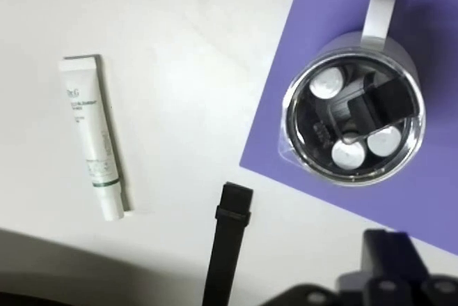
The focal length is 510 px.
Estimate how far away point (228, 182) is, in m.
0.448
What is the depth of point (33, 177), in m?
0.483
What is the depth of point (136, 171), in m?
0.460
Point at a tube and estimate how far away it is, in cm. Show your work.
Pixel: (92, 128)
Edge pixels: (76, 58), (108, 220)
Apparent size = √((108 - 76)² + (220 - 58)²) = 165 px
Physical size ≈ 14.2 cm
Distance = focal length · physical size / apparent size = 510 · 14.2 / 165 = 43.9 cm
